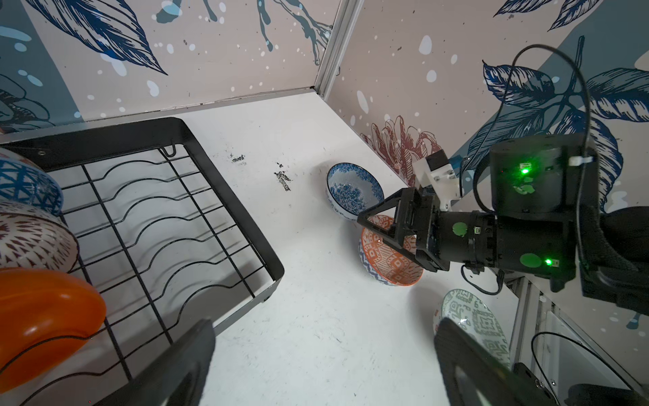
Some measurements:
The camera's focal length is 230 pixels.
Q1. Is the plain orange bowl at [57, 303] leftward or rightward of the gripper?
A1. Left

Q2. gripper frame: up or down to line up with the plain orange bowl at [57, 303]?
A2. Down

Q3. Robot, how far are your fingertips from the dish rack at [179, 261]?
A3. Roughly 26.2 cm

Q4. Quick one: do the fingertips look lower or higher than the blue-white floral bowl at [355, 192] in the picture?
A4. Lower

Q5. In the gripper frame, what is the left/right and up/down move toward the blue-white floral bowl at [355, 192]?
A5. Right 7.2 cm, down 11.6 cm

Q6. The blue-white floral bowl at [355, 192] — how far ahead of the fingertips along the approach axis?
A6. Roughly 36.9 cm

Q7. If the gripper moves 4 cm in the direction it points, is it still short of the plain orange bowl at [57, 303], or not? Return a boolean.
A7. True

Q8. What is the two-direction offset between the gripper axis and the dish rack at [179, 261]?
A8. Left 17.7 cm, down 10.5 cm

